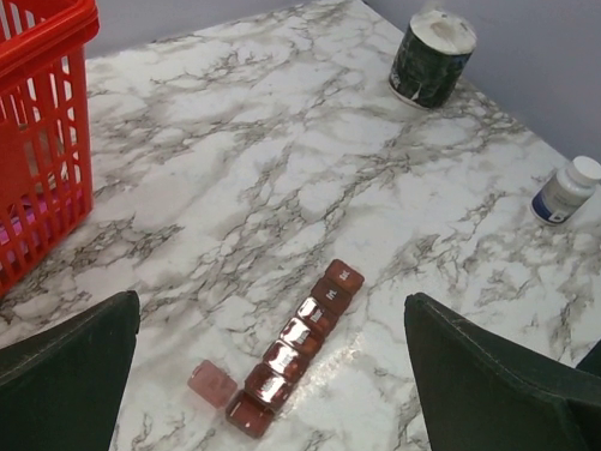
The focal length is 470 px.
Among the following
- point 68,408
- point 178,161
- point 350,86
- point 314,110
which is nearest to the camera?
point 68,408

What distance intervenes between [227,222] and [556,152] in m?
0.526

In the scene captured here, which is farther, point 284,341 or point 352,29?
point 352,29

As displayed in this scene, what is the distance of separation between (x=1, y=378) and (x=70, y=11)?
32.0cm

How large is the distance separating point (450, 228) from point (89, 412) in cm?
54.3

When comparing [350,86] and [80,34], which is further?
[350,86]

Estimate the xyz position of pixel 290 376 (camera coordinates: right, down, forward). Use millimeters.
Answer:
(-9, 137, 421)

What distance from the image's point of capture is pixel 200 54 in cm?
72.3

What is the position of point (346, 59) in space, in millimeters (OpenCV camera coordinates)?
(74, -272, 781)

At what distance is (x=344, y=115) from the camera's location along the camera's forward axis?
694mm

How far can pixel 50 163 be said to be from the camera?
39.6cm

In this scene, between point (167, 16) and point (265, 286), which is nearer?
point (265, 286)

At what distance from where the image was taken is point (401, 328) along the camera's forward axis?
1.632 ft

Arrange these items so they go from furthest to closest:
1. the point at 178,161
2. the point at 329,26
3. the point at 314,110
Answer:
the point at 329,26 → the point at 314,110 → the point at 178,161

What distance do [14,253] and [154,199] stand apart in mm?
164

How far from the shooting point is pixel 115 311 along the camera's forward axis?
128 millimetres

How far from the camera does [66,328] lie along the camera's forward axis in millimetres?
108

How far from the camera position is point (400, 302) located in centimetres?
51.6

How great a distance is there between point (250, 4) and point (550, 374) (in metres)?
0.829

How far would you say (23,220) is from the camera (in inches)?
15.68

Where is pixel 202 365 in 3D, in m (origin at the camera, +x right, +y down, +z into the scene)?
(-0.086, 0.122, 0.405)

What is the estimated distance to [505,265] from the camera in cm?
57.4

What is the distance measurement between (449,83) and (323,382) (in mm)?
486
